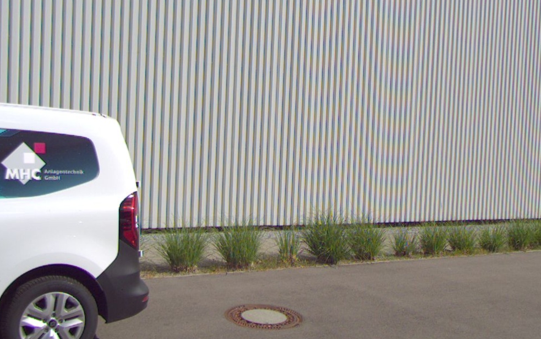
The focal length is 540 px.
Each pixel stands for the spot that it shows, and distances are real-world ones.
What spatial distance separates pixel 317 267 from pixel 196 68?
4.05 meters

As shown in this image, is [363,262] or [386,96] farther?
[386,96]

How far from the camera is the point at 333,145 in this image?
11018mm

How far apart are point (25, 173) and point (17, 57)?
4.93 metres

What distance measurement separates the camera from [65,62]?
27.1ft

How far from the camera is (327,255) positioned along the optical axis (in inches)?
311

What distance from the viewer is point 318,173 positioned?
1083cm

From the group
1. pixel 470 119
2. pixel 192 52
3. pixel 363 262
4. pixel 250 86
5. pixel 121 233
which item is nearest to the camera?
pixel 121 233

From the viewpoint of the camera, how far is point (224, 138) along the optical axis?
9.72 metres

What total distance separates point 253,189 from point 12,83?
440cm

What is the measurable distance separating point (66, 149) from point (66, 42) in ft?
16.6

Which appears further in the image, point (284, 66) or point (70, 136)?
point (284, 66)

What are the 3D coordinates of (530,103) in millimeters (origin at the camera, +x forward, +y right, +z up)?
(14278, 6712, 1644)

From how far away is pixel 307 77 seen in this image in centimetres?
1063

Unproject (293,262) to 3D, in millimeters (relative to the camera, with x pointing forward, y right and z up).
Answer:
(7664, 316, -1257)

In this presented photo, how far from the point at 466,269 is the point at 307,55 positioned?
494 centimetres

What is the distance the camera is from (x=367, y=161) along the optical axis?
37.8 ft

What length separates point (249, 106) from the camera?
32.6 ft

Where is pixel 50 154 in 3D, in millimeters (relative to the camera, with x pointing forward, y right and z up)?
(3804, -1565, 105)

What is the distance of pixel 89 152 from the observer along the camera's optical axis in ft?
13.1

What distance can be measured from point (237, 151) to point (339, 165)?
2.35 meters

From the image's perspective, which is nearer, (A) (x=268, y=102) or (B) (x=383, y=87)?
(A) (x=268, y=102)

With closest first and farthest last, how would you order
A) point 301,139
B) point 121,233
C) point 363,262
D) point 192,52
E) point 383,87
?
point 121,233 < point 363,262 < point 192,52 < point 301,139 < point 383,87
